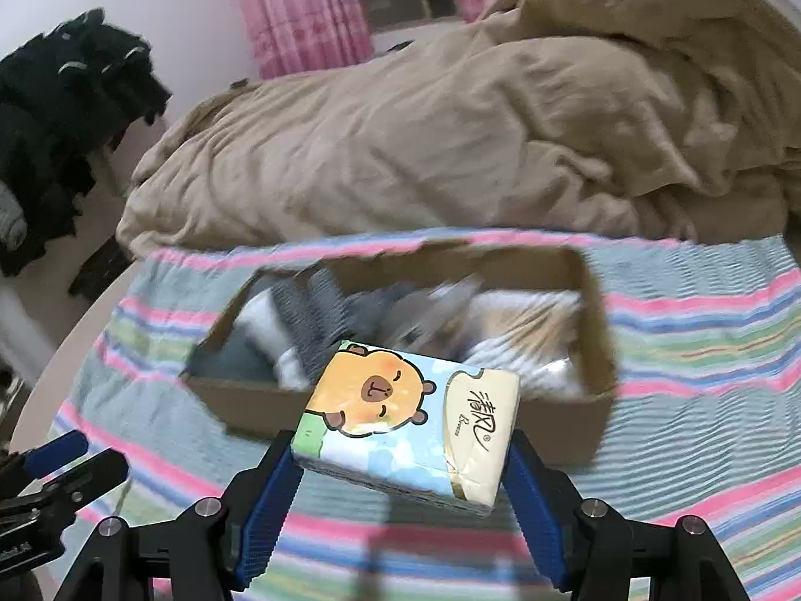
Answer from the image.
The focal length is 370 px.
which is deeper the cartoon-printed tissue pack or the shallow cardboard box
the shallow cardboard box
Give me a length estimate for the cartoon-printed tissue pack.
2.5 inches
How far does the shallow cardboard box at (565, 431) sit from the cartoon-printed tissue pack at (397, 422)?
3.6 inches
